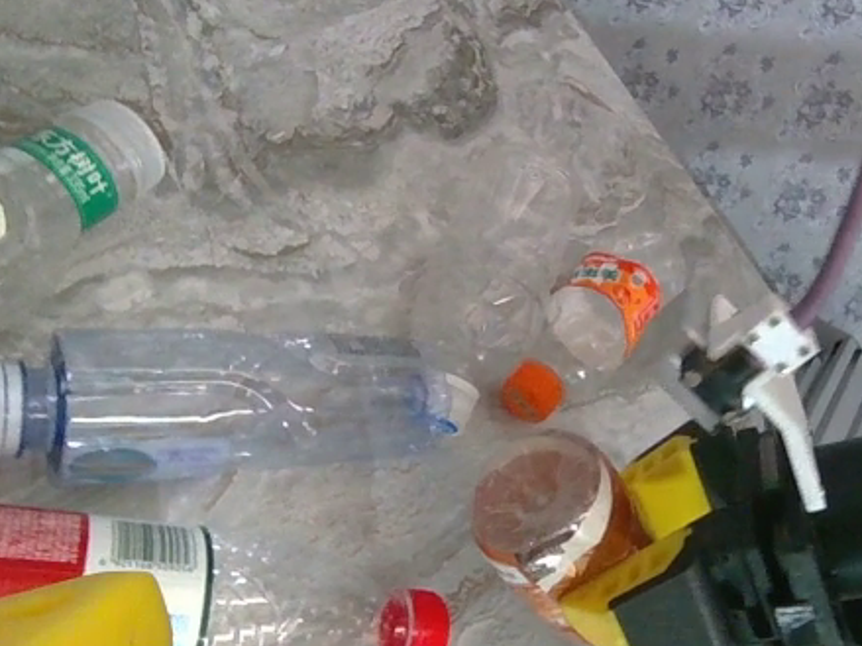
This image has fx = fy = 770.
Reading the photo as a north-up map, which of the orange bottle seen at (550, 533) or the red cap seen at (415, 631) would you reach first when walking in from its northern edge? the orange bottle
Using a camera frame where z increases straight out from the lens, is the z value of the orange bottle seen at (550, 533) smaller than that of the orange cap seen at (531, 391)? yes
